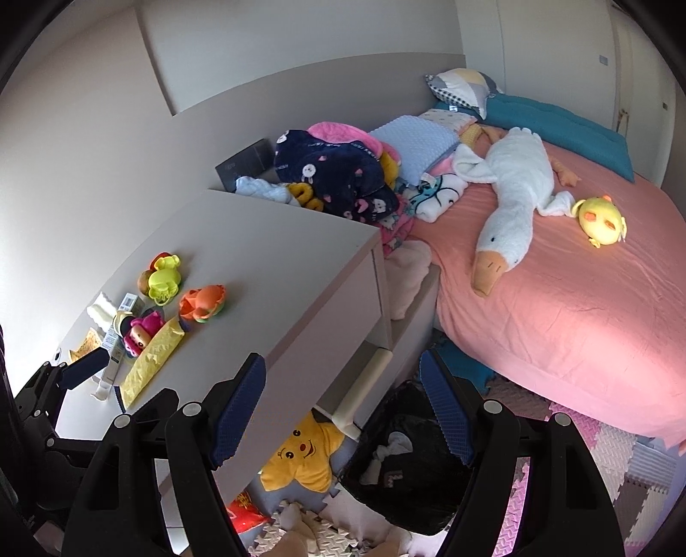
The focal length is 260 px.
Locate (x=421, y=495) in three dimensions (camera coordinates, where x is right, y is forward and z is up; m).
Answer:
(0.245, 0.601, -0.642)

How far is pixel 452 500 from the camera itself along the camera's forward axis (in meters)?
0.501

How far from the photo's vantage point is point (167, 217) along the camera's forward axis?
514 millimetres

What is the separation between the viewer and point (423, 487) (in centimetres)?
62.0

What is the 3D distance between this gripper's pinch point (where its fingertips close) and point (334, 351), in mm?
228

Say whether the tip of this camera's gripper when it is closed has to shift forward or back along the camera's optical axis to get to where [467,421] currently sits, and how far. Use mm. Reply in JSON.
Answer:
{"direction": "back", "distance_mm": 61}

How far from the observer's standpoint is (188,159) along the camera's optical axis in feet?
1.628

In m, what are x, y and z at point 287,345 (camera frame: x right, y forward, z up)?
(-0.056, 0.256, -0.058)

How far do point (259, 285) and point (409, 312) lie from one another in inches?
16.38

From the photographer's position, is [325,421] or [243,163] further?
[325,421]

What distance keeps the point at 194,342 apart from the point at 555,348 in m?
0.818

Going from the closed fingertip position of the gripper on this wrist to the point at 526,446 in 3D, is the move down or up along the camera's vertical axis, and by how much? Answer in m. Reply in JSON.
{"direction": "down", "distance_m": 0.017}

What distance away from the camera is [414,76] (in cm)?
105.3

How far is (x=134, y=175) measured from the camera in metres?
0.403

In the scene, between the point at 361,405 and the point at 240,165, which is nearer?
the point at 361,405

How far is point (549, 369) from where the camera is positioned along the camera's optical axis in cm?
59.5

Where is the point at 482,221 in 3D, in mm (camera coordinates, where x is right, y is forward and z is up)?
(409, 676, 194)

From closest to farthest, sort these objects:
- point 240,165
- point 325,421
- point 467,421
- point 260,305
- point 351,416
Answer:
1. point 467,421
2. point 260,305
3. point 351,416
4. point 240,165
5. point 325,421

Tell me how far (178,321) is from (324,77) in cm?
86.8

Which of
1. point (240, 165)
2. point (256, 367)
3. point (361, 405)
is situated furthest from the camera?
point (240, 165)

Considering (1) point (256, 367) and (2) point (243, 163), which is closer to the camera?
(1) point (256, 367)

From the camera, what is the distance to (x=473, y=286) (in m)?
0.557

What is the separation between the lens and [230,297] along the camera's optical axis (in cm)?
29.8

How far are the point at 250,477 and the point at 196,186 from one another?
2.062 ft

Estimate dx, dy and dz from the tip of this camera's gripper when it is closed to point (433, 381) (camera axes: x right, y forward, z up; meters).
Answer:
(0.036, -0.031, -0.001)

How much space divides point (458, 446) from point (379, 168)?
562 mm

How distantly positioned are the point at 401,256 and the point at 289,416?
46.7 centimetres
